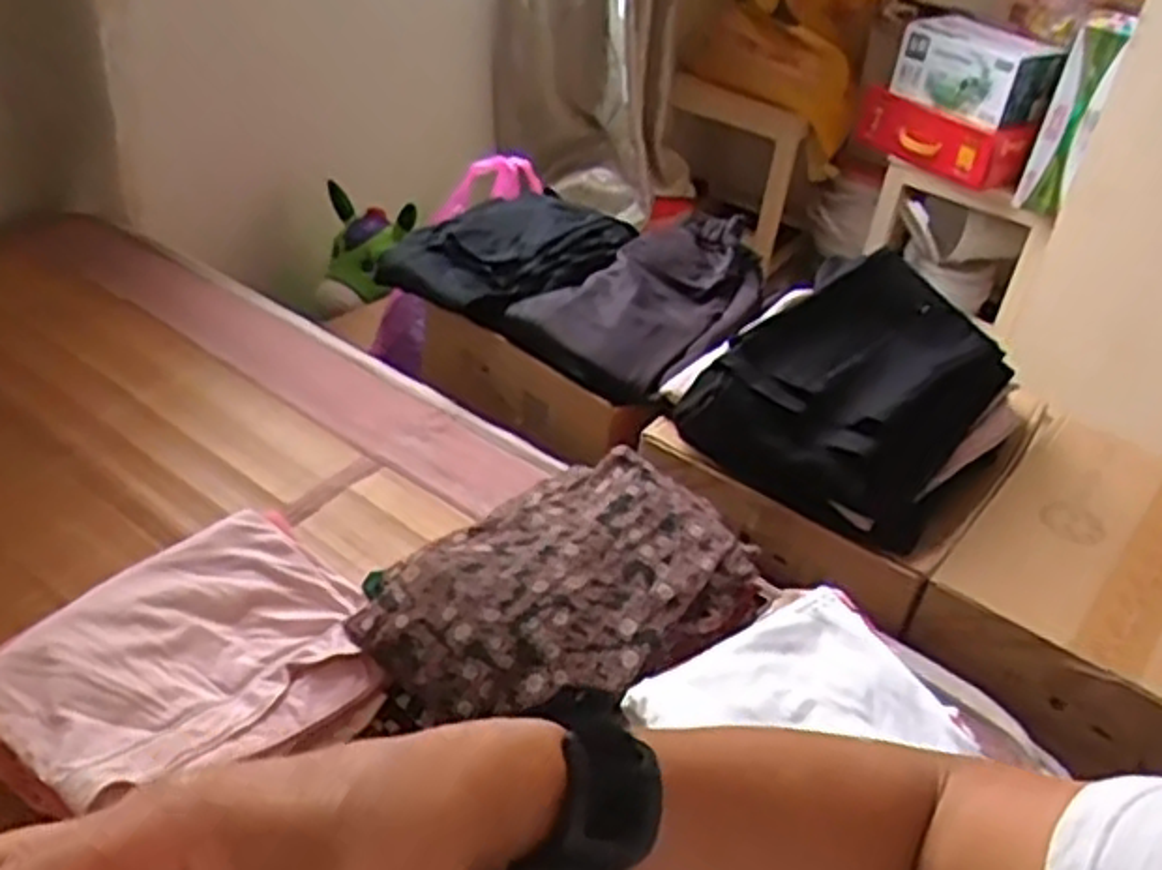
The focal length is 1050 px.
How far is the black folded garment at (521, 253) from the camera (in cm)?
137.6
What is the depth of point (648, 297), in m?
1.23
